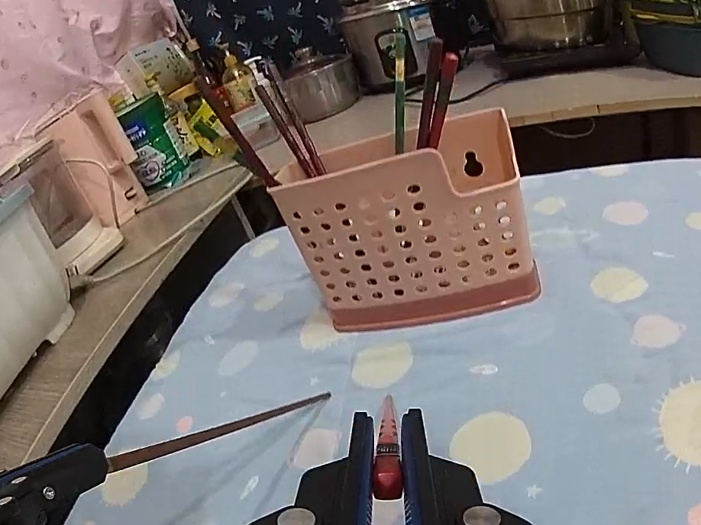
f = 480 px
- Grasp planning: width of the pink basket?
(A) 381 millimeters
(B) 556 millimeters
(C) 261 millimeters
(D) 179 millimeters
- (D) 179 millimeters
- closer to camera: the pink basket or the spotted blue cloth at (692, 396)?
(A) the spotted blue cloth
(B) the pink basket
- (A) the spotted blue cloth
